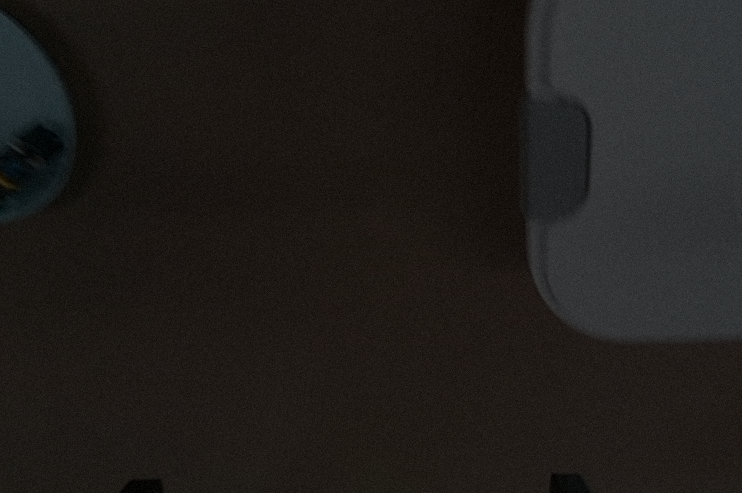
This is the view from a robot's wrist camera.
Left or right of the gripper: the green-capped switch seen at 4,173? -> Left.
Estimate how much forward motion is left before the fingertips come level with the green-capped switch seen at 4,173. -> 0.314 m in the pointing direction.
